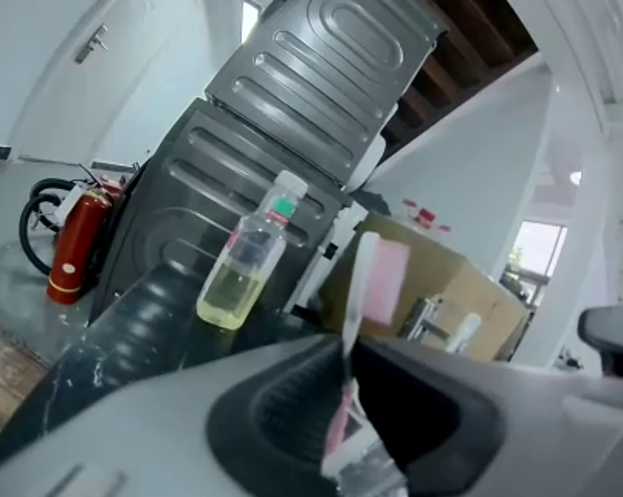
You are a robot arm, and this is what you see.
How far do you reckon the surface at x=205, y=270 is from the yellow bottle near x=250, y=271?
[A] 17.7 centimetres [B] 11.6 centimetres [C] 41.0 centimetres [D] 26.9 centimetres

[C]

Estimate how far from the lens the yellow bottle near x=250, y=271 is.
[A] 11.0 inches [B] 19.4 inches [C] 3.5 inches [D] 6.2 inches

[A]

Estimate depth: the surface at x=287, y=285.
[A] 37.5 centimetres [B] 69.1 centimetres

[B]

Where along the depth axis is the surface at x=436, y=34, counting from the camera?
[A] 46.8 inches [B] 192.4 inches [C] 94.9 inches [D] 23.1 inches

[D]

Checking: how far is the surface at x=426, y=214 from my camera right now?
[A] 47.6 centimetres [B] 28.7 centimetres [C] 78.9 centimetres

[C]

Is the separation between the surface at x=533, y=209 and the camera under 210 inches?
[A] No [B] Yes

[B]

